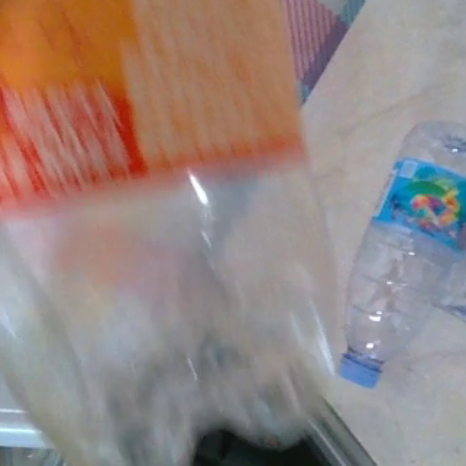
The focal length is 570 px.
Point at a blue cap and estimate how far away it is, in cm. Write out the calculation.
Pixel: (356, 369)
Edge pixels: (341, 363), (379, 377)
Size in pixels = sqrt((379 - 341)^2 + (377 - 363)^2) = 40 px
True size ≈ 2.9 cm
Distance from the camera = focal length * true size / size in pixels = 570 * 2.9 / 40 = 41.3 cm
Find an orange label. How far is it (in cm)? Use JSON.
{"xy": [125, 62], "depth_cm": 7.0}
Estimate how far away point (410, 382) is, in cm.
42.8
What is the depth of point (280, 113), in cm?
8.4
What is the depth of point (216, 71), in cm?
7.6
